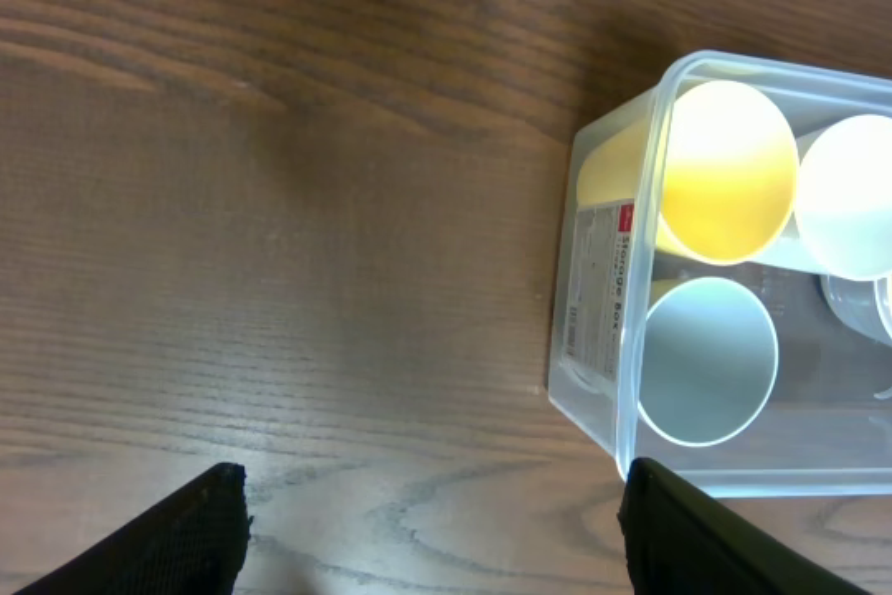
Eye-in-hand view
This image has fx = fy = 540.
(1) Which direction along the image's vertical axis must the gripper shift to point at the yellow cup at (x=729, y=179)?
Solution: up
(2) how much to nudge the hand left or right for the yellow cup at (x=729, y=179)
(Unit: cm) Roughly is fine. Count right as positive.
Solution: 14
(3) Identify whether the container at (x=846, y=435) is left or right of the gripper in the image.
Solution: right
(4) how far forward along the tool axis is the container at (x=846, y=435) relative to the finger tips
(Unit: cm) Roughly is fine.
Solution: 22
